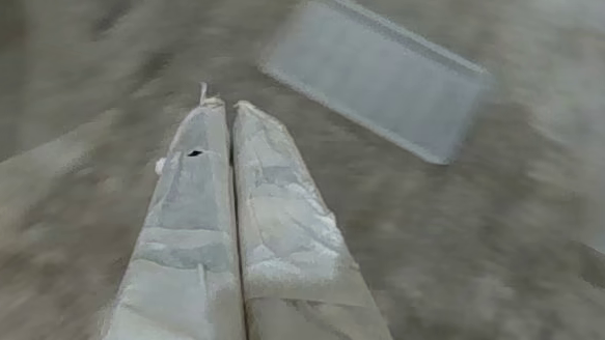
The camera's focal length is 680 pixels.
Report the depth value at point <302, 62>. Report lengths in centimeters.

Around 92.2 centimetres.

Is point <401, 71> or is point <69, 197> the farther one from the camera?

That's point <401, 71>.

Estimate, in the real 3D scene, the distance from point <34, 320> to point <587, 28>. Report lengths in centimeters.

My estimate is 88.8 centimetres.

Along the viewing direction, how far away is point <101, 30> in centimeters?

Approximately 86.9 centimetres.

Estimate the real-world distance between point <101, 30> and point <302, 62>. Report lengths in centimeters.

The distance is about 27.5 centimetres.

